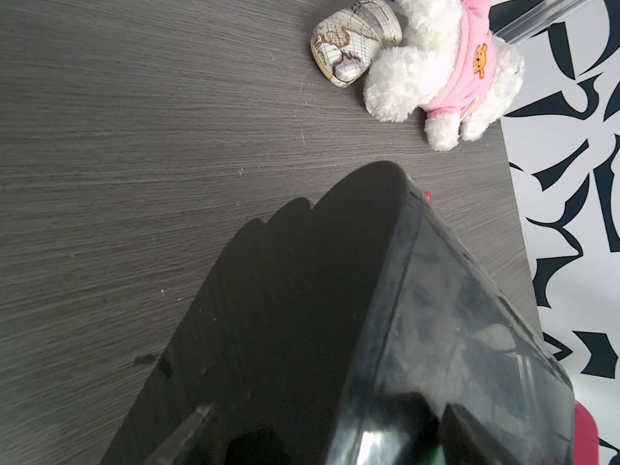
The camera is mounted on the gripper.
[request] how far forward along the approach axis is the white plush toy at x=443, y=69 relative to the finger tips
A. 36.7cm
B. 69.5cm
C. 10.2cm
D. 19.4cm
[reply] A.
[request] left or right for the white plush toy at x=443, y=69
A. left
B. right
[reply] B.
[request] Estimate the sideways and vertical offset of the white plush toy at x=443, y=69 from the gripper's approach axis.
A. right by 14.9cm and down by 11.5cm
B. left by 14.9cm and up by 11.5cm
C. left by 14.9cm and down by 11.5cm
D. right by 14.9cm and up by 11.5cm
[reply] D.
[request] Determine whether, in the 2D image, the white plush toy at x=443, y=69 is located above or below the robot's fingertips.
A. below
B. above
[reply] B.
